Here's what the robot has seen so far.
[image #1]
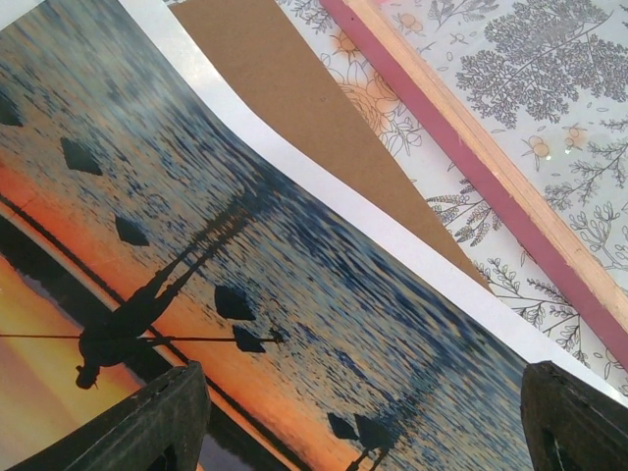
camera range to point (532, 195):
21.4 cm
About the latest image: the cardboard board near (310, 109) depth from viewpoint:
24.0 cm
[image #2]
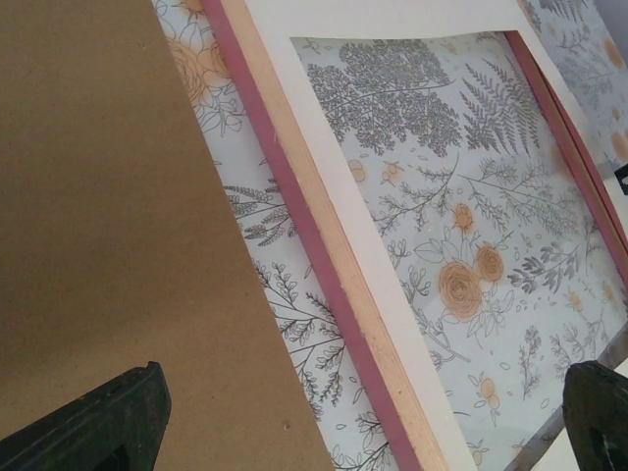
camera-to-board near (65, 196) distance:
18.6 cm
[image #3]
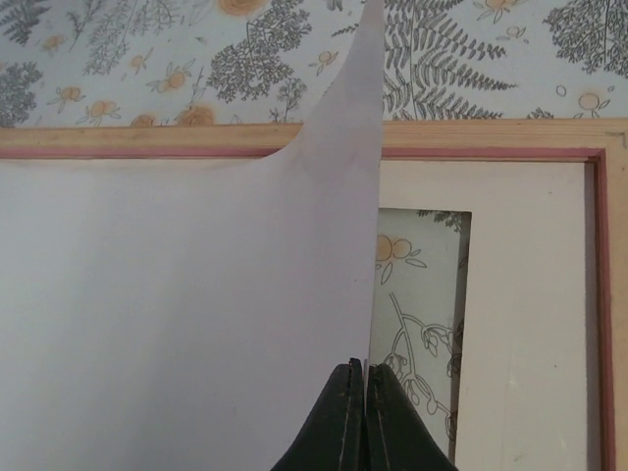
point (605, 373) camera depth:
14.5 cm
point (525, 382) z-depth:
16.3 cm
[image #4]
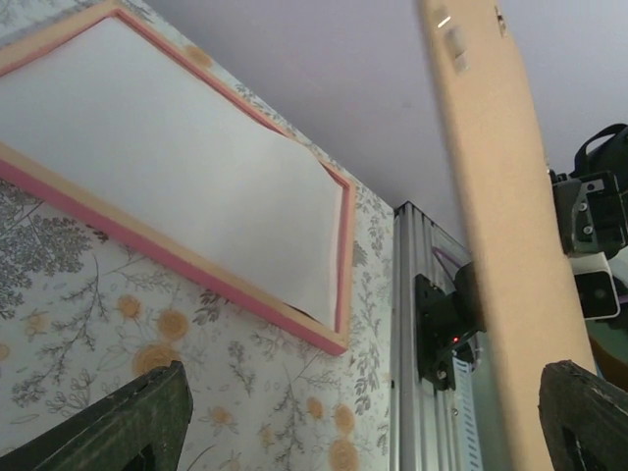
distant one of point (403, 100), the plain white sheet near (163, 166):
point (403, 100)
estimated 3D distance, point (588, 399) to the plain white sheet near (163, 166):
49.1 cm
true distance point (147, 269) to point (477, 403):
50.2 cm
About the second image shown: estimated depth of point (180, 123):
22.0 cm
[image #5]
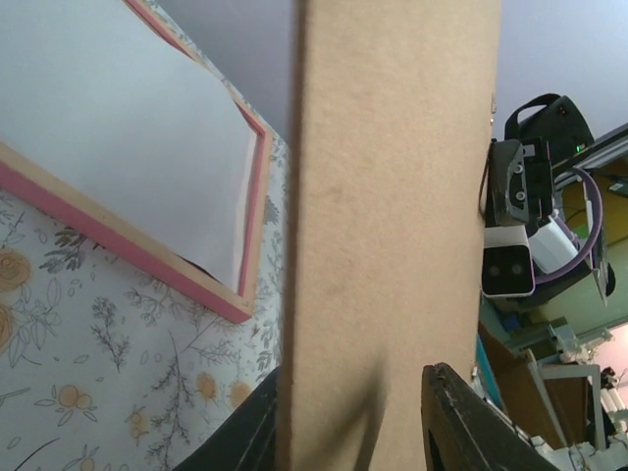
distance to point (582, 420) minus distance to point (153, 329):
118.6 cm
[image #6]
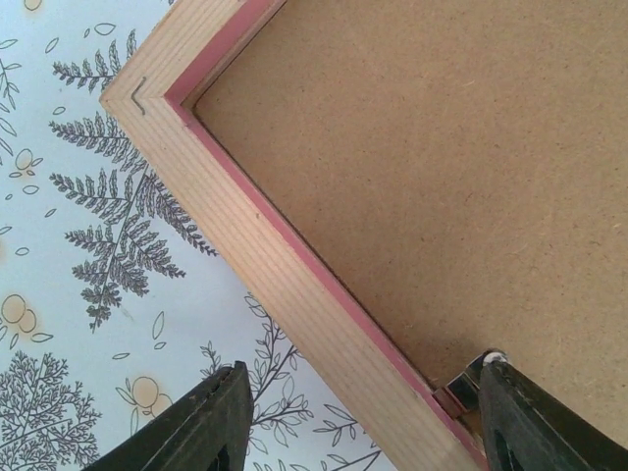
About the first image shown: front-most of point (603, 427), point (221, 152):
point (603, 427)
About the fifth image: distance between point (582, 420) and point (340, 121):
192.7 cm
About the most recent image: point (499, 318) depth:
9.6 cm
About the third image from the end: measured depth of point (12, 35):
46.7 cm
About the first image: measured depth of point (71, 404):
18.1 cm
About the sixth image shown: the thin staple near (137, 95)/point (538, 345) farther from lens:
the thin staple near (137, 95)
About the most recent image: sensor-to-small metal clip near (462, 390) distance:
9.6 cm
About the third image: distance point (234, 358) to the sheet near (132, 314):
6.6 cm
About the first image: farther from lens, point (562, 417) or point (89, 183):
point (89, 183)
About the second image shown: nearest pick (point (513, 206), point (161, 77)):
point (161, 77)
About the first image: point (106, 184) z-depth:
21.1 cm
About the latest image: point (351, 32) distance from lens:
11.2 cm
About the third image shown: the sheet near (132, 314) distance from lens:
23.6 cm
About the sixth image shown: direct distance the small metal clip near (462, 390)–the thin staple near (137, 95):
11.2 cm
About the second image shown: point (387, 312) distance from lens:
22.9 cm
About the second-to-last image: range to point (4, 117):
33.1 cm
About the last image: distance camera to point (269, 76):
12.0 cm
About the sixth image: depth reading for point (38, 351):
15.5 cm
